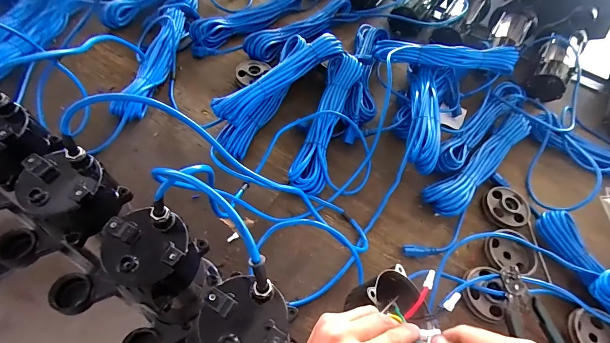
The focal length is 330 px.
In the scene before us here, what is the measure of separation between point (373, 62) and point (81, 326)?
132.8cm

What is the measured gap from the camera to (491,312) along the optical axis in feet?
1.84

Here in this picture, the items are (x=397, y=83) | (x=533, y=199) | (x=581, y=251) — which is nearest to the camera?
(x=581, y=251)

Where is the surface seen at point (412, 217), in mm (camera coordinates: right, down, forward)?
(213, 92, 661)

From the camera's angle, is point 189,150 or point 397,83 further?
point 397,83

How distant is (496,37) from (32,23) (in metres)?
1.17

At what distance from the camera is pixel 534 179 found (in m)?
0.74

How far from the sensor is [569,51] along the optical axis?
91.3 cm

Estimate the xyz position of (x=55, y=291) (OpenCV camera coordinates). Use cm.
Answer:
(-36.6, 17.6, 48.8)

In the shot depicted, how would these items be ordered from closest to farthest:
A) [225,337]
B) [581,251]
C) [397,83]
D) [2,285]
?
[225,337] → [581,251] → [397,83] → [2,285]

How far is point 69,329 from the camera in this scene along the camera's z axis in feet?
3.84

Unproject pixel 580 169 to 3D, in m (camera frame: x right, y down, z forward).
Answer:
(0.606, -0.004, 0.733)

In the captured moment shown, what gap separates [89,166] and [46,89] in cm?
34.2

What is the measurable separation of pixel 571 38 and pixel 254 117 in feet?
3.01

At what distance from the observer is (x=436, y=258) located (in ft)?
2.02

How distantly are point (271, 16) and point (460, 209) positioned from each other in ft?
2.31

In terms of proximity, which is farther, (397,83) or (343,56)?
(397,83)

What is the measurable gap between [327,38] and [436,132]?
1.131 feet

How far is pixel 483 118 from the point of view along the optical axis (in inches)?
30.98

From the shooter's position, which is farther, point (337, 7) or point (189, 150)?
point (337, 7)

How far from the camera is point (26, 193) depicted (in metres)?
0.36

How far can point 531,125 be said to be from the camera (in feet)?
2.56

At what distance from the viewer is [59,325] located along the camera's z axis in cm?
113.9
